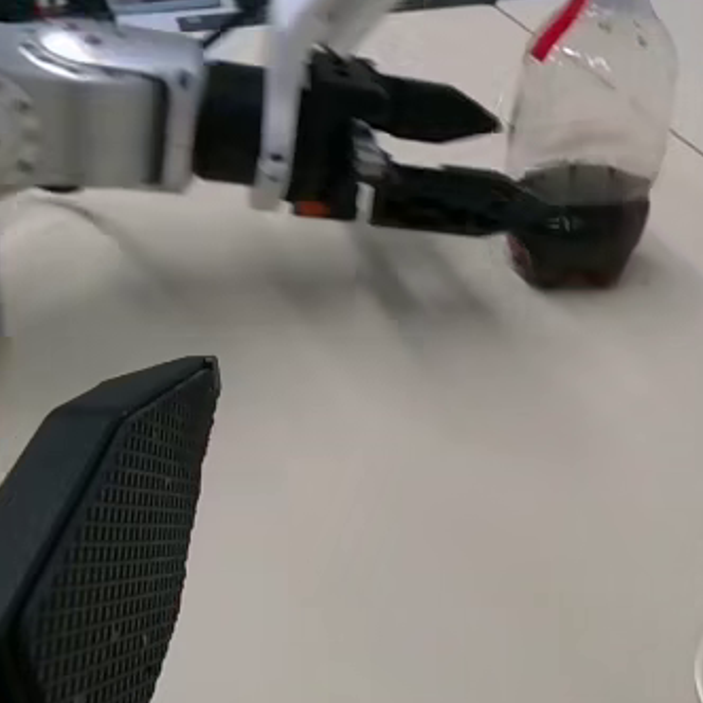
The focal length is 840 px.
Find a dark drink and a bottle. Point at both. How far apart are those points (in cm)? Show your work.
Dark drink: pixel (581, 248), depth ≈ 37.5 cm
Bottle: pixel (600, 68), depth ≈ 33.4 cm
Difference in the image plane ≈ 7.0 cm
Depth difference = 37.5 − 33.4 = 4.1 cm
Distance = √(difference in the image plane² + depth difference²) = √(7.0² + 4.1²) = 8.1 cm
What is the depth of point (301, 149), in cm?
33.3
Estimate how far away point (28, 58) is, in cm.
29.4
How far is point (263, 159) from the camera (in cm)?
32.7
